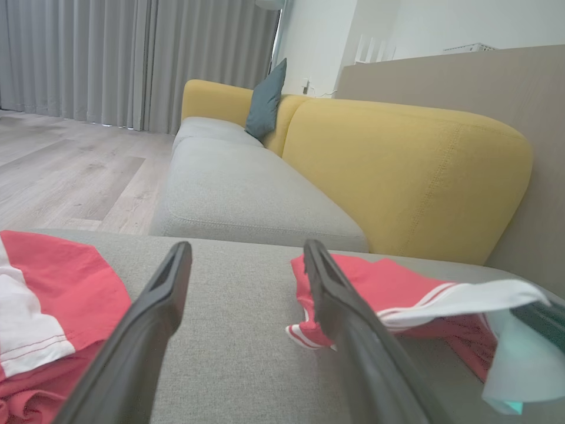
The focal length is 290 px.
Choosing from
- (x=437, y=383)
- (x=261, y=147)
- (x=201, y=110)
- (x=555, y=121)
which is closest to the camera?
(x=437, y=383)

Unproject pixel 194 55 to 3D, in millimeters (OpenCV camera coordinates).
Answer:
(-1014, -1811, 3282)

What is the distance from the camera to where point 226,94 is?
2686 millimetres

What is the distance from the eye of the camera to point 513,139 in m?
0.731

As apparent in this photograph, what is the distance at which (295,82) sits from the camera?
2.661m

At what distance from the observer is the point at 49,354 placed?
17.2 centimetres

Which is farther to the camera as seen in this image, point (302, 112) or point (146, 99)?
point (146, 99)

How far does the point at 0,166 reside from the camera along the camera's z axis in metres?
1.429

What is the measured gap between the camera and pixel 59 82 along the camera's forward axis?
295.1 cm

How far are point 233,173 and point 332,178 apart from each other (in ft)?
1.286

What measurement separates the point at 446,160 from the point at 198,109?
2492mm

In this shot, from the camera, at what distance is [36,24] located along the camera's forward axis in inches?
106.14

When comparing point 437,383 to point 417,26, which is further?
point 417,26

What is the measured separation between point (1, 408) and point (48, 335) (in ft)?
0.162

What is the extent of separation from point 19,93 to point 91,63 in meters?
0.899

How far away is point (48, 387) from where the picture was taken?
0.175 metres

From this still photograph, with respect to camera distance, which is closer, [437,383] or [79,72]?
[437,383]

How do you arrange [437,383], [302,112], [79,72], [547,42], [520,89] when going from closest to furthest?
[437,383], [520,89], [547,42], [302,112], [79,72]

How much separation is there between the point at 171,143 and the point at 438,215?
9.337 feet

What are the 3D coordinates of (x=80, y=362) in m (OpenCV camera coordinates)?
(-0.155, 0.116, 0.196)

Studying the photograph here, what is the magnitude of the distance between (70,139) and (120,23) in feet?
5.068

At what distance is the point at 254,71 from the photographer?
3.552m

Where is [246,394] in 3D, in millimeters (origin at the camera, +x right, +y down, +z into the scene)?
(-30, 155, 234)
